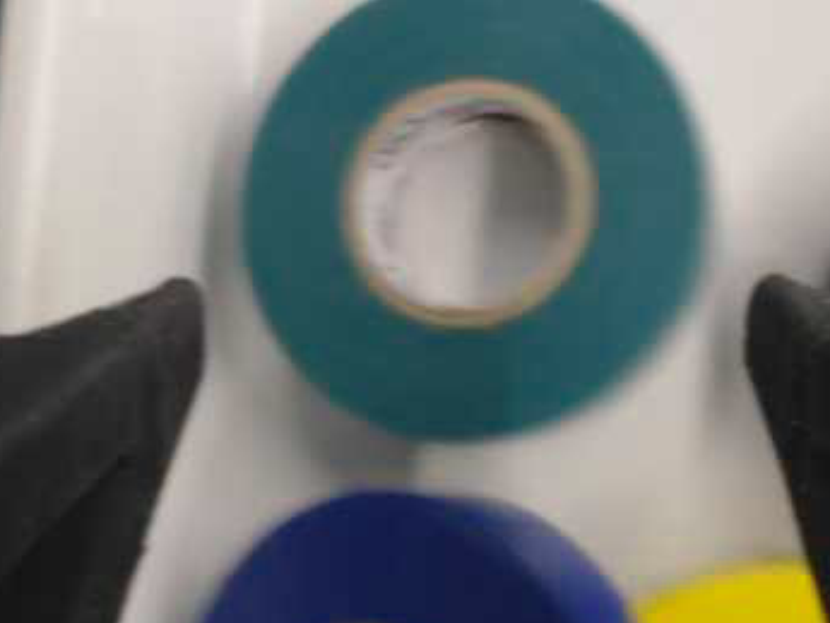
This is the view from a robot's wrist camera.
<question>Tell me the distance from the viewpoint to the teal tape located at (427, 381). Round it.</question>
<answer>22 cm</answer>
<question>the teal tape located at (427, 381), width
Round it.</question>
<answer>7 cm</answer>
